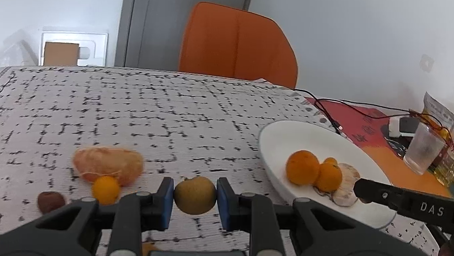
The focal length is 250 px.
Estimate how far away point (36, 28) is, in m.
1.32
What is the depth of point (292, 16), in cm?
126.5
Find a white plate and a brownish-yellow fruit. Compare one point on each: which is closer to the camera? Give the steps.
White plate: at (282, 138), depth ≈ 32.5 cm
Brownish-yellow fruit: at (194, 194), depth ≈ 13.0 cm
Comparison: 13.0 < 32.5
Closer to the camera: brownish-yellow fruit
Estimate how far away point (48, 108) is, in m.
0.30
